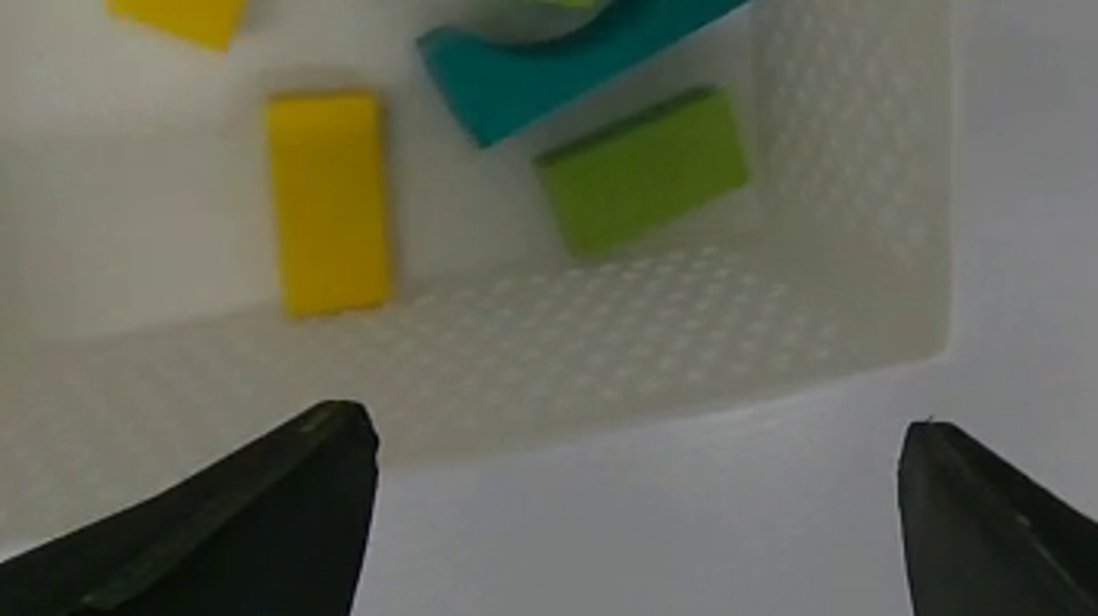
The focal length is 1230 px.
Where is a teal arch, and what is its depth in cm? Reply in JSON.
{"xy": [589, 32], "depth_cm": 28.6}
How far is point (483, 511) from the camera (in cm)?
33.5
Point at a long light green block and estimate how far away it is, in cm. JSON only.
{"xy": [645, 173], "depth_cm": 30.7}
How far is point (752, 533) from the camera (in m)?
0.368
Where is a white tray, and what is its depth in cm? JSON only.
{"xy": [864, 10], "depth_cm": 25.9}
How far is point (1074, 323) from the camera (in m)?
0.383
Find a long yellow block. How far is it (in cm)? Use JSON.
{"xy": [326, 201], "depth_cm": 28.2}
